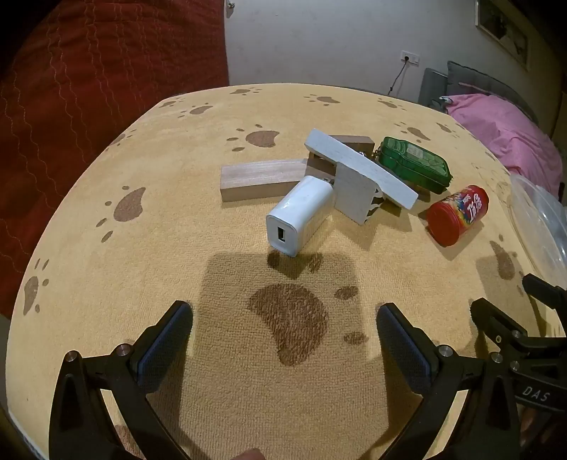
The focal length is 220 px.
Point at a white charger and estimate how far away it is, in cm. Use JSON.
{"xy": [292, 222], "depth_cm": 11.3}
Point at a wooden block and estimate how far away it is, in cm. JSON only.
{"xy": [319, 144], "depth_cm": 14.2}
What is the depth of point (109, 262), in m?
0.13
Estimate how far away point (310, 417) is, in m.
0.08
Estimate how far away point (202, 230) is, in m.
0.14
